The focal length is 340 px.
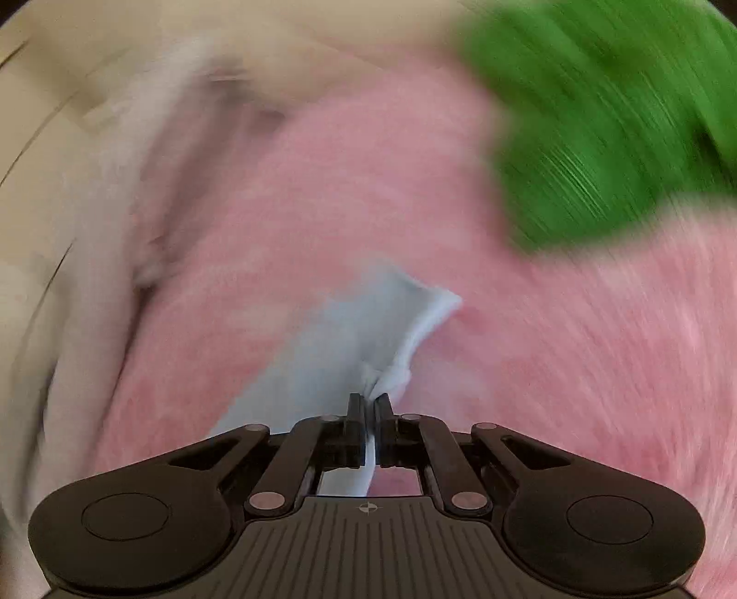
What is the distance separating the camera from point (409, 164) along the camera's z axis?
0.29 meters

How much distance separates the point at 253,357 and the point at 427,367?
17.2 centimetres

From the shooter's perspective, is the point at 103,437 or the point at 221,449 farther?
the point at 103,437

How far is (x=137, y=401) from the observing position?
40.5cm

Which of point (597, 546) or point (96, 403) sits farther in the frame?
point (96, 403)

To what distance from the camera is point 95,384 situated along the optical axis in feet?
1.34

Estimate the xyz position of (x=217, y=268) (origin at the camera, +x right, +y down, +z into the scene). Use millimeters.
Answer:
(-199, -70, 416)

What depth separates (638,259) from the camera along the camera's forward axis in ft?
0.47

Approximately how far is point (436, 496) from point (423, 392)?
0.373 ft

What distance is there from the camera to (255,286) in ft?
1.11

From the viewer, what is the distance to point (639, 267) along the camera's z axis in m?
0.14

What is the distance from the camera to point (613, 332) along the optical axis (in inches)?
5.47

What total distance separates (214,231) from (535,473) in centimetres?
53.1

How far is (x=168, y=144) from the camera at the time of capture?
1.278ft

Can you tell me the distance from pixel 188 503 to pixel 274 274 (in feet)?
0.96

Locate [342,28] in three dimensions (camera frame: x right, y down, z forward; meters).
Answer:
(-0.046, -0.484, 0.420)

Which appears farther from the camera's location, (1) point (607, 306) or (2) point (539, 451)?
(1) point (607, 306)
